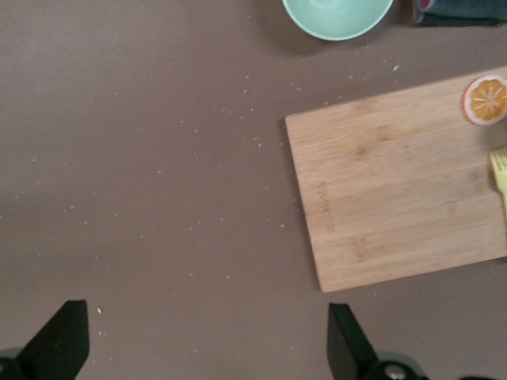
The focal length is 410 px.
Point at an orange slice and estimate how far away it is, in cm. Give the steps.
Position in the image: (487, 95)
Edges: (488, 75), (488, 124)
Size in pixels = 124 − 75 = 49 px
Actual size ≈ 5.7 cm
Depth = focal length × actual size ÷ size in pixels = 410 × 5.7 ÷ 49 = 47.7 cm
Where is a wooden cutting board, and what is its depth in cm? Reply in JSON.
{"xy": [401, 199], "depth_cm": 50.3}
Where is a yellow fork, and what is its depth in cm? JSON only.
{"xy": [506, 174], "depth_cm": 48.1}
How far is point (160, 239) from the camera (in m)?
0.541
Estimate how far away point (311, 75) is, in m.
0.486
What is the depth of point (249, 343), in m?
0.573
